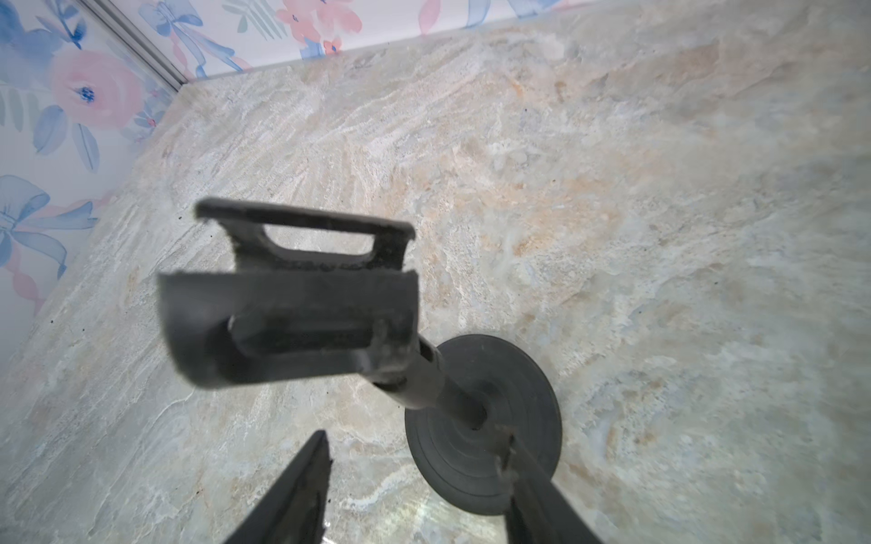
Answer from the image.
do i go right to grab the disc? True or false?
true
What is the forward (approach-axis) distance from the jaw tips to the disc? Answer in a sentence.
The fingertips would draw even with the disc after a forward move of 127 mm.
